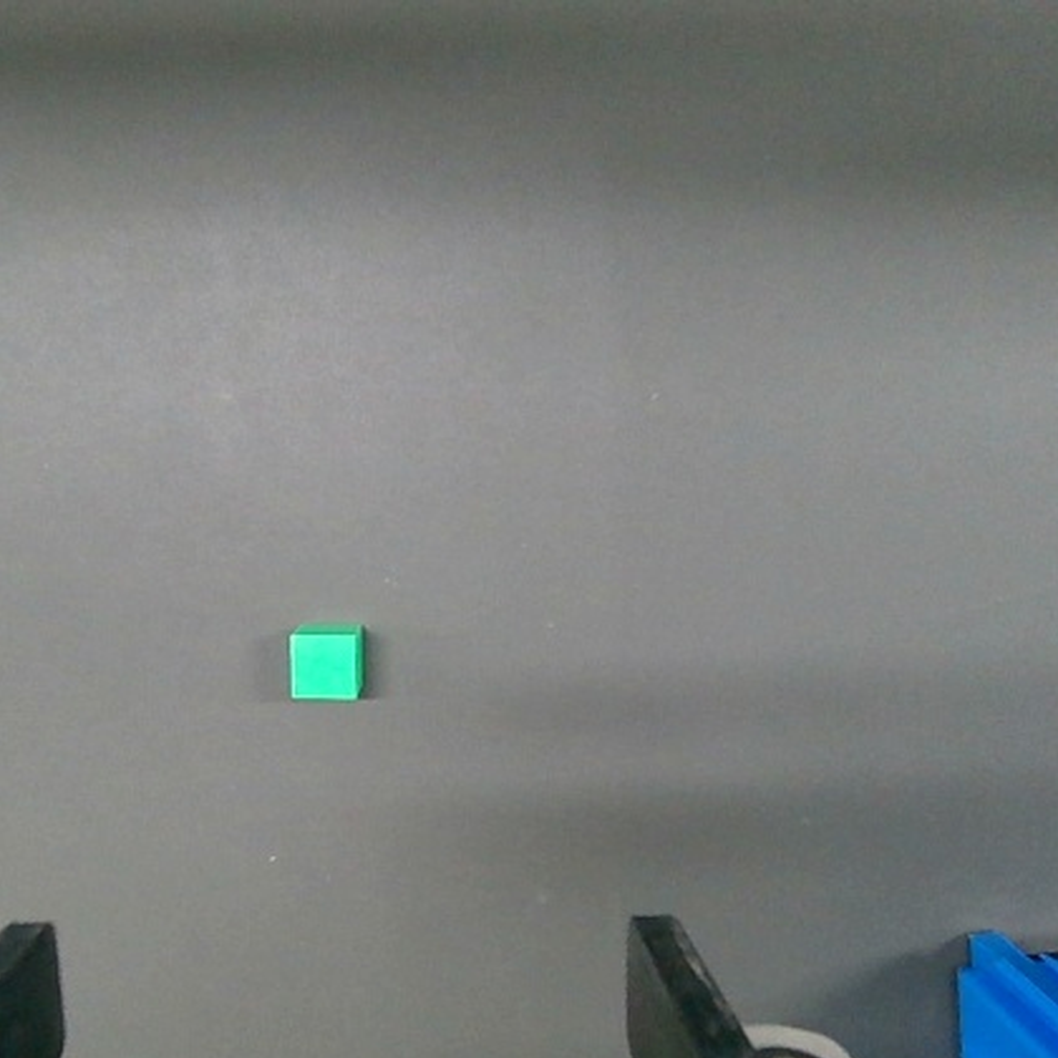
Q1. hey, quick one: which side does the green cube at pixel x=328, y=661 need to scoot toward to be centred horizontally in the picture?
A1. right

Q2. Is the green cube at pixel x=328, y=661 too big across to fit between gripper fingers set to 2cm?
A2. yep

